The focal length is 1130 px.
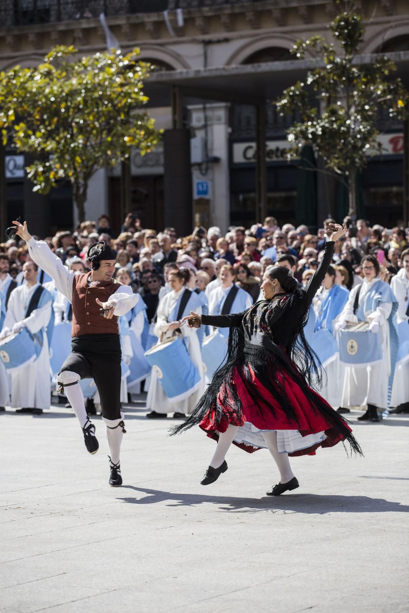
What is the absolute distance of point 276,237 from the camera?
1605cm

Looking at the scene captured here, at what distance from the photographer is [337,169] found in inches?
820

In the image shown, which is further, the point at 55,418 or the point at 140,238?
the point at 140,238

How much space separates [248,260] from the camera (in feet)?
48.9

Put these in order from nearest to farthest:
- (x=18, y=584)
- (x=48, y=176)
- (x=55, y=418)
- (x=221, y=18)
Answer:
(x=18, y=584), (x=55, y=418), (x=48, y=176), (x=221, y=18)

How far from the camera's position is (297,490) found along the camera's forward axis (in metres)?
7.66

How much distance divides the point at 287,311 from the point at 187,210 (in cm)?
1679

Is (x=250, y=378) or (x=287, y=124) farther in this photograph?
(x=287, y=124)

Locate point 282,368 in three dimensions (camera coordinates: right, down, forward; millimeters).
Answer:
(509, 404, 7363)

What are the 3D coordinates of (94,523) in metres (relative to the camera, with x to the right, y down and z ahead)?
(-0.64, 1.26, 6.59)

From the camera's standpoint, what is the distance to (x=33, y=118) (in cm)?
2333

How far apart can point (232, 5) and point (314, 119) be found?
36.2 feet

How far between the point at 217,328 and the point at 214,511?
647 cm

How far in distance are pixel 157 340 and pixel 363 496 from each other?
25.4 ft

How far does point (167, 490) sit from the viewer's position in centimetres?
774

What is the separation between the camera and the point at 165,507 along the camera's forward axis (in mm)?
7082

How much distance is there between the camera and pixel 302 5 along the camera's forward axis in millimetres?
29719

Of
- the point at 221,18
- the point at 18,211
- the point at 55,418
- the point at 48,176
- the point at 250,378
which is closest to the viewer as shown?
the point at 250,378

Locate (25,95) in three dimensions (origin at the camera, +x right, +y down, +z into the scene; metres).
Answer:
(-3.61, -4.27, 22.89)

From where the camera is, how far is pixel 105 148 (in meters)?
22.6

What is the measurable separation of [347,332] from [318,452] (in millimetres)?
3137

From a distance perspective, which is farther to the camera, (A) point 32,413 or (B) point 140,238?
(B) point 140,238

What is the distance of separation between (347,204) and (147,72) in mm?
7835
